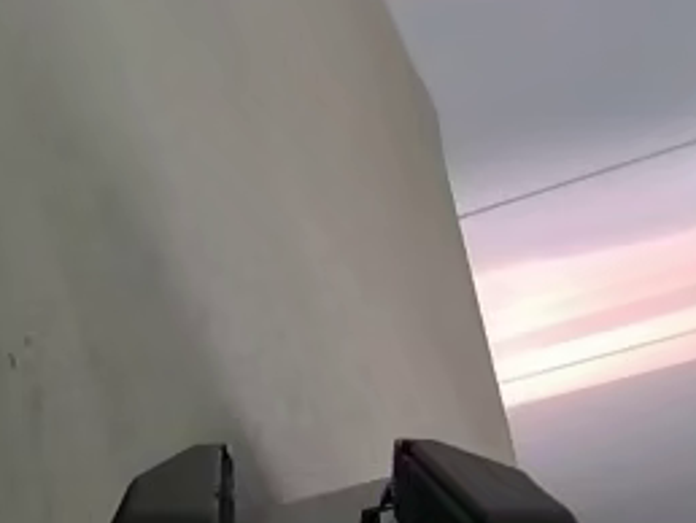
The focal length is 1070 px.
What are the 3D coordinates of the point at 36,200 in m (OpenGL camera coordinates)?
(-0.048, 0.010, -0.162)

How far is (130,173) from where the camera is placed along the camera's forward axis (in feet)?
0.67

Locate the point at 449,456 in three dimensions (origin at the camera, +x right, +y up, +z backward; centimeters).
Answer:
(0.9, -1.8, -9.6)

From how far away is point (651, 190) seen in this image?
2.976 feet

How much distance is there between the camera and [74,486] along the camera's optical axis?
0.473 feet

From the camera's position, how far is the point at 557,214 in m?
0.91

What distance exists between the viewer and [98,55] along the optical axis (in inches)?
8.27

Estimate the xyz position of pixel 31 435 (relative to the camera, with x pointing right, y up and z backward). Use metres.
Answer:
(-0.042, -0.023, -0.138)

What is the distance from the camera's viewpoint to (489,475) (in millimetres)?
89

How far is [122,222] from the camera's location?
192 mm

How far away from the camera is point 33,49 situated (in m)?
0.18

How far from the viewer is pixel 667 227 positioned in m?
0.92
